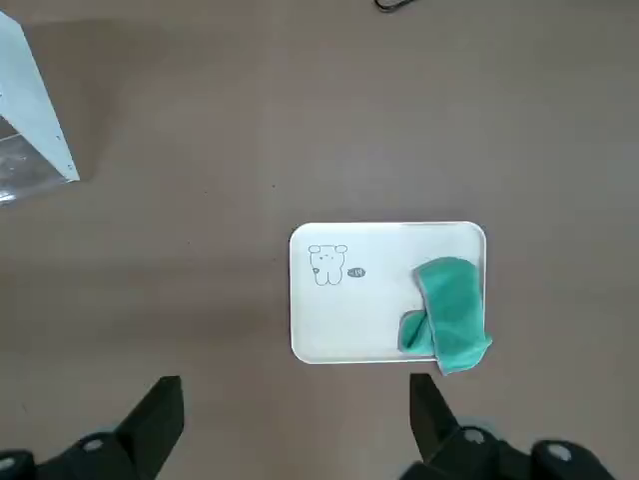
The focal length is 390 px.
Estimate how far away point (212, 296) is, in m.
0.60
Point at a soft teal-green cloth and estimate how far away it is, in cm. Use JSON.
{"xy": [446, 330], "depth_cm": 58.7}
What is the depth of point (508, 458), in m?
0.09
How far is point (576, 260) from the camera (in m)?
0.62
